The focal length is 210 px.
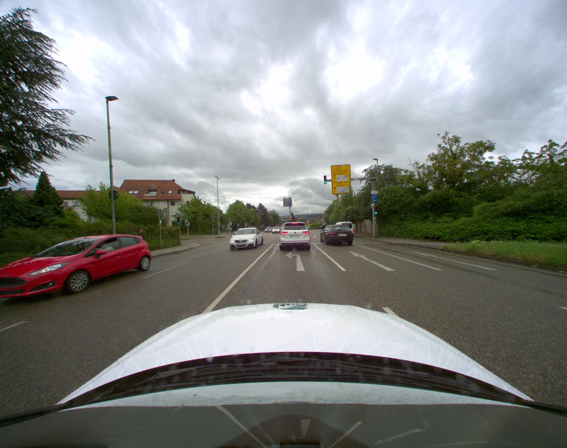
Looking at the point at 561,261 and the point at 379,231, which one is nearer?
the point at 561,261

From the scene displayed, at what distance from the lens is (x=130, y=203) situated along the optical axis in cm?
2006

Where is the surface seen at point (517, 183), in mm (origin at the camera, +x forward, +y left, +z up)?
(14811, -16053, 2707)

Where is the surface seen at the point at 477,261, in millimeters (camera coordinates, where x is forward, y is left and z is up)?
(8155, -7322, -1461)

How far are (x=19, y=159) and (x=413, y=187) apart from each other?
27.0m

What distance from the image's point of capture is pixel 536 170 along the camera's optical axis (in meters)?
13.6

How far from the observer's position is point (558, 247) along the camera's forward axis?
7.11 meters

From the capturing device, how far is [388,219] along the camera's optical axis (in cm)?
2176

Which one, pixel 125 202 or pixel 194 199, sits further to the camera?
pixel 194 199

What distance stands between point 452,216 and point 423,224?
2151 mm

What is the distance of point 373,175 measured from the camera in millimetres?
25178

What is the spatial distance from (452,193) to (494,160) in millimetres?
4581

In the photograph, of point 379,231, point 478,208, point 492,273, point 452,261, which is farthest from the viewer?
point 379,231

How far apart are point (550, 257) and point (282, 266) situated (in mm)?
8750

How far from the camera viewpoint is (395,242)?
1655 cm

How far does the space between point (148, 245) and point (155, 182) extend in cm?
5782

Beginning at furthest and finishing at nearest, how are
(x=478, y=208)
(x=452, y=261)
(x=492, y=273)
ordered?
(x=478, y=208) > (x=452, y=261) > (x=492, y=273)

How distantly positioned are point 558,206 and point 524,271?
335 inches

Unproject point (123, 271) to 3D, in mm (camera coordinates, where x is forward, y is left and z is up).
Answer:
(7043, 5433, -1606)

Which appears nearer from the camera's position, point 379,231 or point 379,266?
point 379,266

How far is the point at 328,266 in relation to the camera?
741cm

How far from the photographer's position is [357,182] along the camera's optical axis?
22039 millimetres

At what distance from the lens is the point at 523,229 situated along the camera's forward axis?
479 inches
